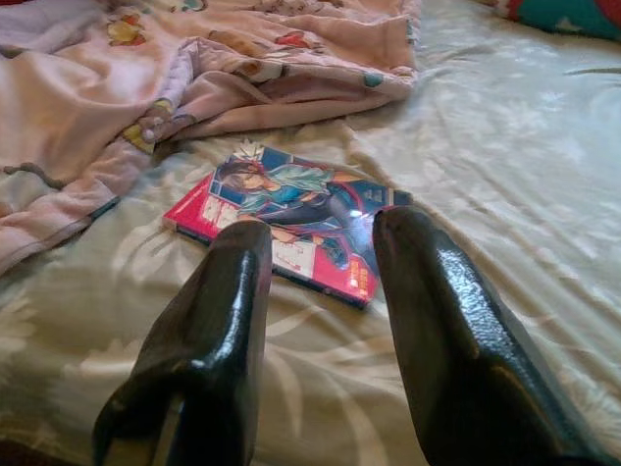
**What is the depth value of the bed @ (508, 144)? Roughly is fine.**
0.53 m

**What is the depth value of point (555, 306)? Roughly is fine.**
0.33 m

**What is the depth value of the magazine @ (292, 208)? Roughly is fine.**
0.39 m

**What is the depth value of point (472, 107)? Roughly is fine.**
0.60 m

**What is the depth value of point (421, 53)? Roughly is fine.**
0.74 m

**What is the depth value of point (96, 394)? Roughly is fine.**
0.29 m

